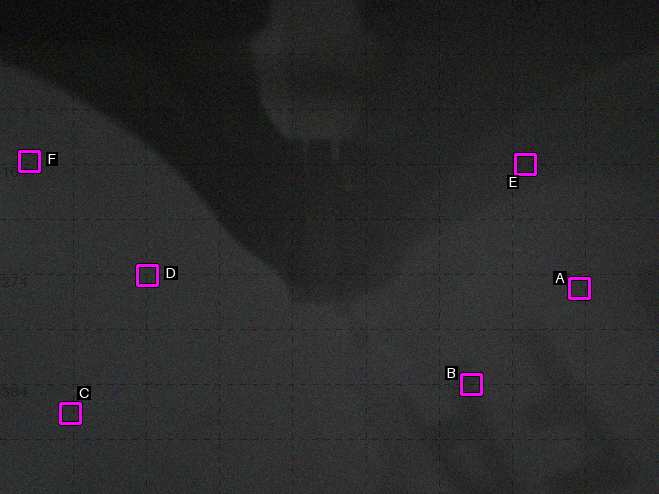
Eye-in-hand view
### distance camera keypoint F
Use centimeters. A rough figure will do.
Approximately 9 centimetres

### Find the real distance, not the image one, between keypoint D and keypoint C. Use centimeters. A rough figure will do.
Approximately 4 centimetres

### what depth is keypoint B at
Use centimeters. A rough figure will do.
Approximately 10 centimetres

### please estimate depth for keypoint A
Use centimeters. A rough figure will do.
Approximately 11 centimetres

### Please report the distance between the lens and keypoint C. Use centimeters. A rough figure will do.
Approximately 9 centimetres

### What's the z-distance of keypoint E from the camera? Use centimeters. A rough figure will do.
Approximately 11 centimetres

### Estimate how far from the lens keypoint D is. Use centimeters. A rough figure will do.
Approximately 9 centimetres

